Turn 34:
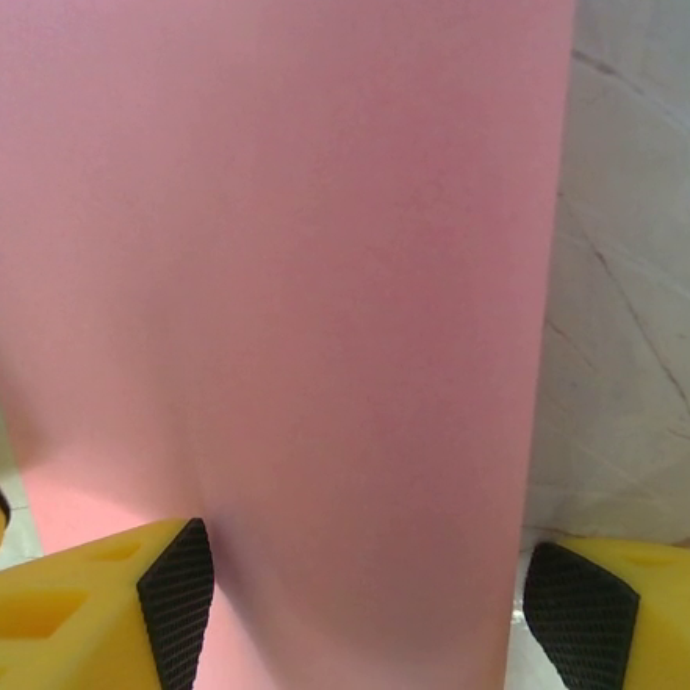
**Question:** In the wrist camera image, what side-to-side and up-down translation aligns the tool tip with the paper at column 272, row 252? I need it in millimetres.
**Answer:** 13 mm left and 48 mm up

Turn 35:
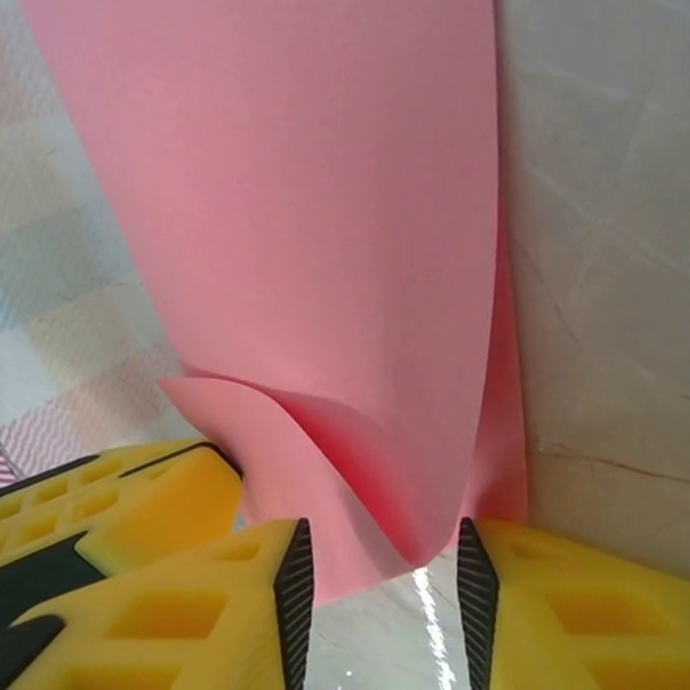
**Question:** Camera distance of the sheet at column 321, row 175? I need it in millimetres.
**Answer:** 83 mm

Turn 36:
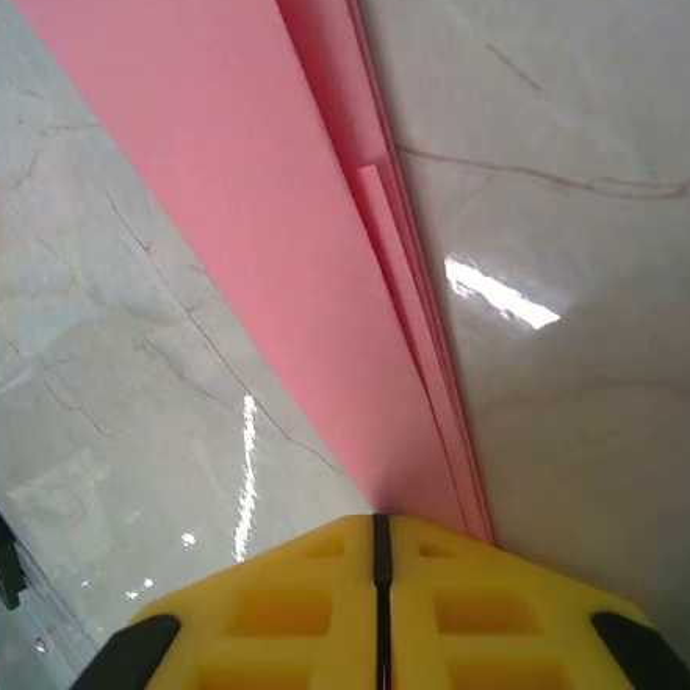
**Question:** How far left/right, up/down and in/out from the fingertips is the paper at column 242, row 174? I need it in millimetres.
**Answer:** 20 mm left, 53 mm up and 17 mm forward

